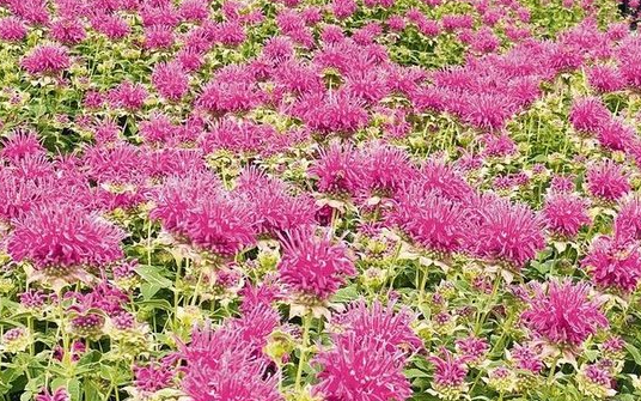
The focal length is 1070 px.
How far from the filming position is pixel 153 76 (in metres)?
3.75

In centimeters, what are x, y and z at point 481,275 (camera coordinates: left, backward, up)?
(-35, -232, -17)

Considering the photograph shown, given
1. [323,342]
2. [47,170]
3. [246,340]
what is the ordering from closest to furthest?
[246,340] → [323,342] → [47,170]

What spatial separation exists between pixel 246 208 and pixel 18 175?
3.23 feet

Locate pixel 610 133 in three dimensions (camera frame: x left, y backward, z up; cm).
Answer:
(-89, -322, 21)

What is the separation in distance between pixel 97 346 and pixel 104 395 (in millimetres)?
441

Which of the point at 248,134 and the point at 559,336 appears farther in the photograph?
the point at 248,134

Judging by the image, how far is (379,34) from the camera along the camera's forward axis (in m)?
5.48

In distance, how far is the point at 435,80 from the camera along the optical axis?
149 inches

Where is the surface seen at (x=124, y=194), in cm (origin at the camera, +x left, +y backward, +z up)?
(47, -265, 1)

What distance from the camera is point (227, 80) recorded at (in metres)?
3.51

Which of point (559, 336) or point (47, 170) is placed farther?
point (47, 170)

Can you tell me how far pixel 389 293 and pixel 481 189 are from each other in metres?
0.76

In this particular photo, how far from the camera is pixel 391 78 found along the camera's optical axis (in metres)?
3.74

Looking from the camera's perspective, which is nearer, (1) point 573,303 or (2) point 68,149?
(1) point 573,303

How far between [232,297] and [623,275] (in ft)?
2.77

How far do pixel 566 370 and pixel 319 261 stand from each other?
30.7 inches

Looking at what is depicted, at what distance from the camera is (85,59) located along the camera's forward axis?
483cm

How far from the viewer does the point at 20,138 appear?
11.0ft

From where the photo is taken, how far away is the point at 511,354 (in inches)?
83.7

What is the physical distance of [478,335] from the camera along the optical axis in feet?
8.04

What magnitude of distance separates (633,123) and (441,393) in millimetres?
1781

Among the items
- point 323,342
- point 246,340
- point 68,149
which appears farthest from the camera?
point 68,149
